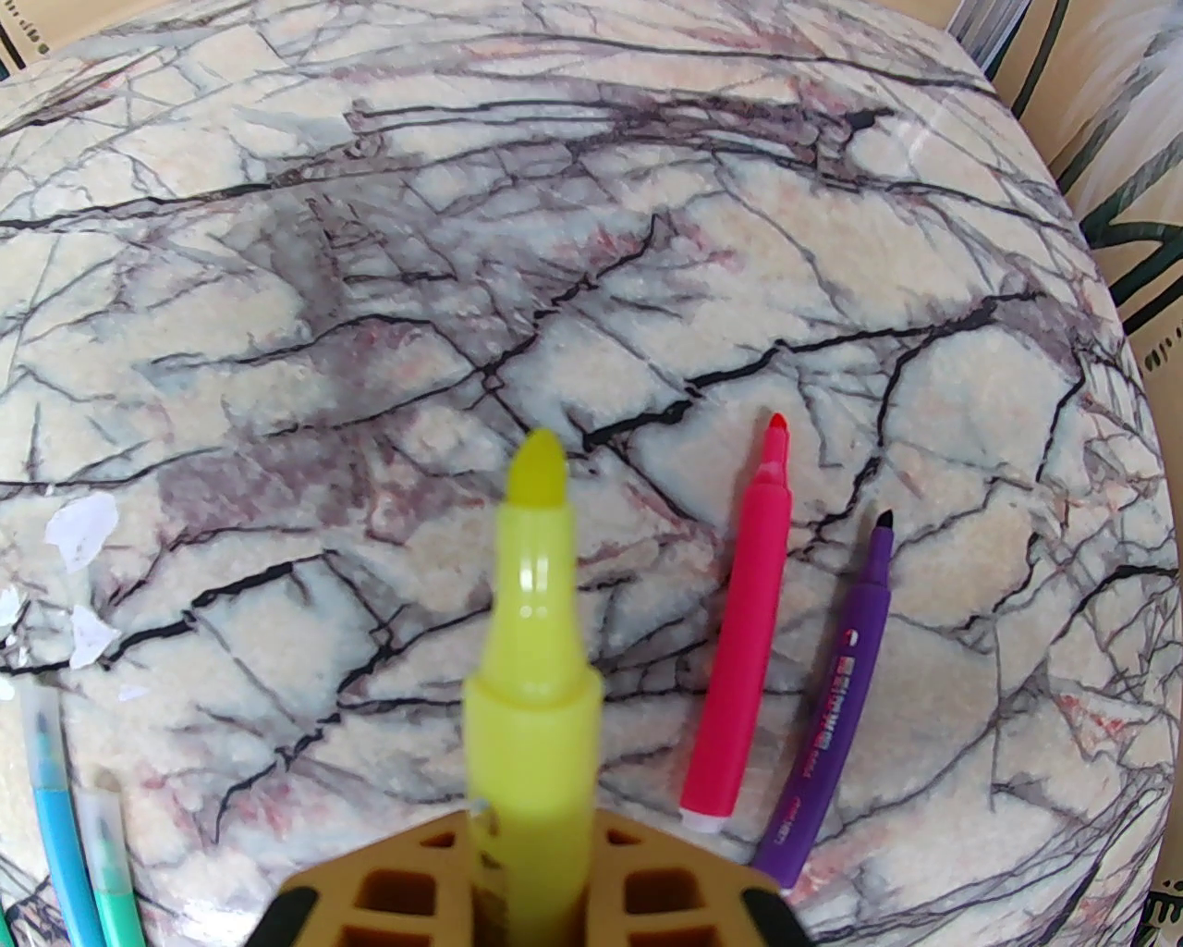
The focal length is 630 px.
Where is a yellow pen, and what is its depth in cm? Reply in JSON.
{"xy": [536, 695], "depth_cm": 5.7}
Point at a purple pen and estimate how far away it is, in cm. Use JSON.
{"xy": [798, 814], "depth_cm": 14.1}
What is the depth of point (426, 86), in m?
0.225
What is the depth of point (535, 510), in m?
0.060
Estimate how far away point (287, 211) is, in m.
0.203
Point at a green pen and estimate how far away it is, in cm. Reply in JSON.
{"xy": [100, 820], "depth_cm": 13.6}
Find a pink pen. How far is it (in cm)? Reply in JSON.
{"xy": [753, 590], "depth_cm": 15.8}
